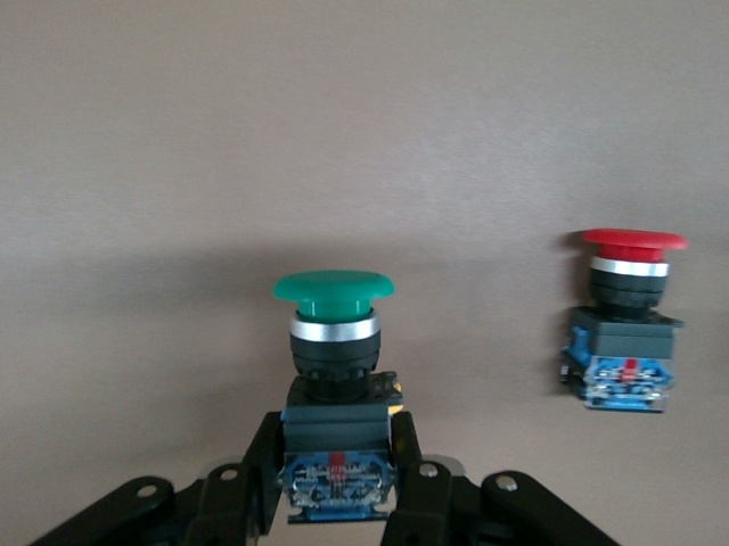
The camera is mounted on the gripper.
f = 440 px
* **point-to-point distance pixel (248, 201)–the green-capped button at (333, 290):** 9.4 cm.
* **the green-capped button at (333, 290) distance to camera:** 13.1 cm.
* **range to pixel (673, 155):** 19.9 cm.
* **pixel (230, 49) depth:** 19.7 cm.
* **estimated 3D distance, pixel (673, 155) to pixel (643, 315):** 7.7 cm.
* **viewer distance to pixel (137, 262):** 20.9 cm.
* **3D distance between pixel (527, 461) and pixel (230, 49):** 24.1 cm.
